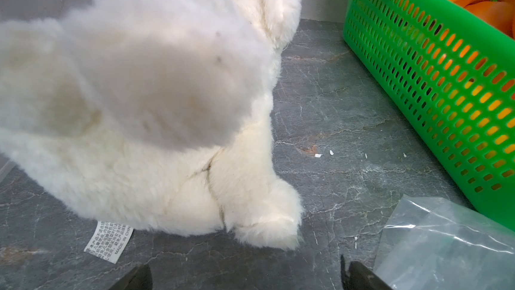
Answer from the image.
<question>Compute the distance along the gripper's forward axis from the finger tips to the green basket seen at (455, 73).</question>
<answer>The green basket seen at (455, 73): 4.5 inches.</answer>
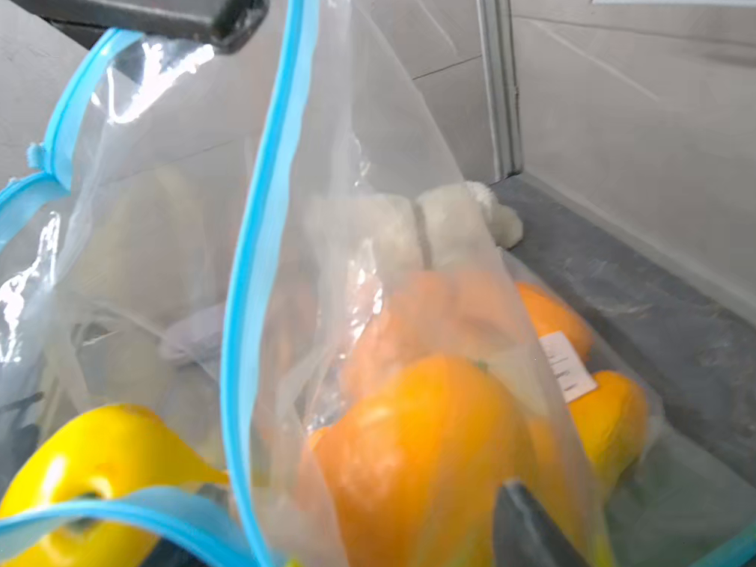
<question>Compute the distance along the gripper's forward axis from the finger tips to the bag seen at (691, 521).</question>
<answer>The bag seen at (691, 521): 5.8 inches.</answer>
